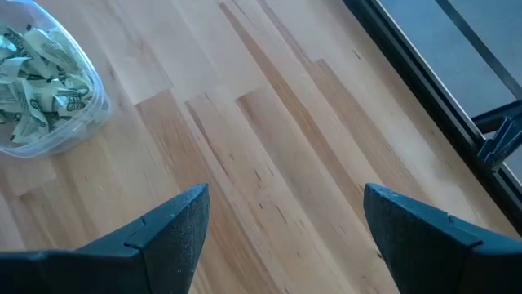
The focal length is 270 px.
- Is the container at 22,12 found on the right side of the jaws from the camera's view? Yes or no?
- no
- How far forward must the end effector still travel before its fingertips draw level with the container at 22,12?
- 5.3 inches
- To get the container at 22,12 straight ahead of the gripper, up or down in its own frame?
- up
